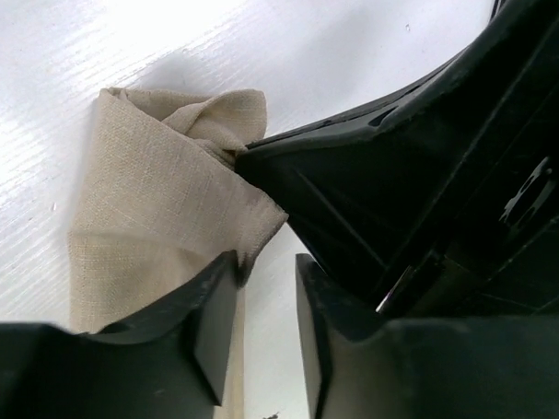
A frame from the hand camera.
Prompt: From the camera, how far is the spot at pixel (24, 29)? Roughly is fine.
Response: 15 centimetres.

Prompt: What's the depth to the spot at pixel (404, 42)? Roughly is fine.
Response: 25 centimetres.

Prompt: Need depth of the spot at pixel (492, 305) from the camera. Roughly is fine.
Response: 8 centimetres.

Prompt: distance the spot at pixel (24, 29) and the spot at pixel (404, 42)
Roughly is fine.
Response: 22 centimetres.

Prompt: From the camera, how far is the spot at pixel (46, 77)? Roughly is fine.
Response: 16 centimetres.

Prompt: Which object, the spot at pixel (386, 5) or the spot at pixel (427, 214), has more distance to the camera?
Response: The spot at pixel (386, 5).

